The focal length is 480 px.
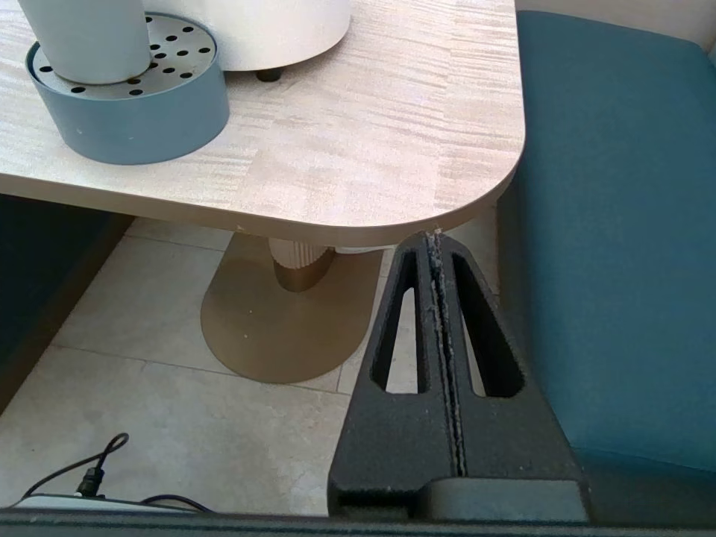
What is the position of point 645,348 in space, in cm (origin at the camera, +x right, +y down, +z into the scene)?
(35.6, 10.0, 57.3)

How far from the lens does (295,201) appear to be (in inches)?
12.76

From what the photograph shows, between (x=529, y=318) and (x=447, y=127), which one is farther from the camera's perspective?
(x=529, y=318)

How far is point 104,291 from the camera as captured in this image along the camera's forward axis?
1.122 metres

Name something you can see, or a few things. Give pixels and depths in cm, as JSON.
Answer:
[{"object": "bench seat", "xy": [652, 262], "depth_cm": 66.2}, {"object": "floor", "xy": [153, 418], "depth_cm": 94.1}]

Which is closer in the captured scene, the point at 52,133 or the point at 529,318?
the point at 52,133

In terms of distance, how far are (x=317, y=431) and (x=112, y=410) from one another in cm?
39.8

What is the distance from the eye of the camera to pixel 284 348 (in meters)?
1.038

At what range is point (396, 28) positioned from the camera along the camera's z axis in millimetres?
492

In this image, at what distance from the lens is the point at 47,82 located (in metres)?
0.311

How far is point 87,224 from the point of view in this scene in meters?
1.060

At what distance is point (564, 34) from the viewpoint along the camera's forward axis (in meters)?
1.101

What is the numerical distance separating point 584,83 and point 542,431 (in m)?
1.078

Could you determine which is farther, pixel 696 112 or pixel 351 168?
pixel 696 112

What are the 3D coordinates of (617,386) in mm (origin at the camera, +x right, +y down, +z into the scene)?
(304, 139, 543)

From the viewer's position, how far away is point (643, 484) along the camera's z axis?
21.69 inches

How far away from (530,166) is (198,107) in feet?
2.065

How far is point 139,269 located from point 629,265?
1.031 m
